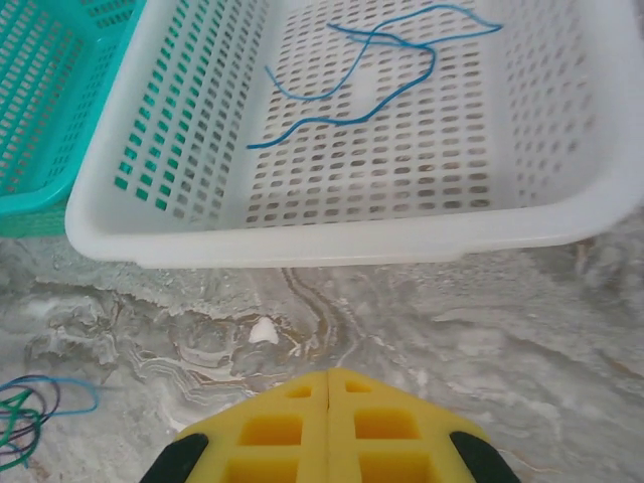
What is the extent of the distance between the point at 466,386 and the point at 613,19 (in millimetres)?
173

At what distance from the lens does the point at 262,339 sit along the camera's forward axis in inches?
10.13

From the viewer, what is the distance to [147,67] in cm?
25.4

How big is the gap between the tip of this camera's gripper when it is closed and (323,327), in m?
0.154

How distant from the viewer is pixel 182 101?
0.275 metres

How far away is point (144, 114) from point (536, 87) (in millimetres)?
233

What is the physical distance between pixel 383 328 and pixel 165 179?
0.549 feet

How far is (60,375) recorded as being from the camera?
303 millimetres

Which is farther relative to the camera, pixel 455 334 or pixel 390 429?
pixel 455 334

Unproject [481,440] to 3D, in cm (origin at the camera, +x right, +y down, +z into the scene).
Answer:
(2.5, 3.1, 6.1)

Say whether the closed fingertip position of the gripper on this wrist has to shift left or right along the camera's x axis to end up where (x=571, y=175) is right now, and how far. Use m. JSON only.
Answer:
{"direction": "right", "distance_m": 0.100}

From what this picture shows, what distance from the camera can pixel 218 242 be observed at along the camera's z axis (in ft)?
0.544

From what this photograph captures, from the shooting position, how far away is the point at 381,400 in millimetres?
75

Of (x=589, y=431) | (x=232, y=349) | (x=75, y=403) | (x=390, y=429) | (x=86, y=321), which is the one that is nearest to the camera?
(x=390, y=429)

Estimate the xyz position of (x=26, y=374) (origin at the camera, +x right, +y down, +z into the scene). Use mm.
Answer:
(-241, 108, 316)

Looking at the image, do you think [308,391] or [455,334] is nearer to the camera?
[308,391]

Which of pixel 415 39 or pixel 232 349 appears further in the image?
pixel 415 39

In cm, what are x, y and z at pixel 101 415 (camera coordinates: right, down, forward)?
(-15.8, 12.3, 27.6)

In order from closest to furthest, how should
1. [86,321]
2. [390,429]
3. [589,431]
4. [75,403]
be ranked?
[390,429]
[589,431]
[75,403]
[86,321]

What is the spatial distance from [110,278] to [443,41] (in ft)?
1.075

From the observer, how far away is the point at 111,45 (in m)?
0.484

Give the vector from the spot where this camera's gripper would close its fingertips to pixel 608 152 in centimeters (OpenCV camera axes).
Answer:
(9.4, -6.5, 3.6)

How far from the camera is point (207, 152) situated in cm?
28.7

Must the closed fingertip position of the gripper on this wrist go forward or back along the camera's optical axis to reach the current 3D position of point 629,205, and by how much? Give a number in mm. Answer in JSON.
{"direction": "forward", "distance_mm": 24}

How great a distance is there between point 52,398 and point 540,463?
0.329 metres

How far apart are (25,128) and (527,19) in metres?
0.479

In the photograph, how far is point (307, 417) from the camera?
70 millimetres
